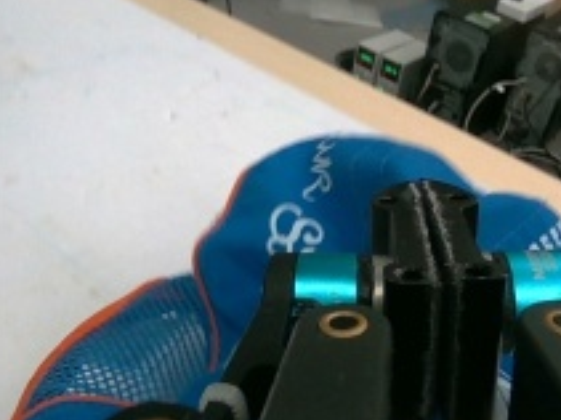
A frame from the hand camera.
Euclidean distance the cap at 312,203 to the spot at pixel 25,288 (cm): 15
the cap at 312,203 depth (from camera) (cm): 18
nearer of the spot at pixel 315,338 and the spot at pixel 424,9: spot at pixel 315,338
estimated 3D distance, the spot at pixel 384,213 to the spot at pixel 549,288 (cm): 4
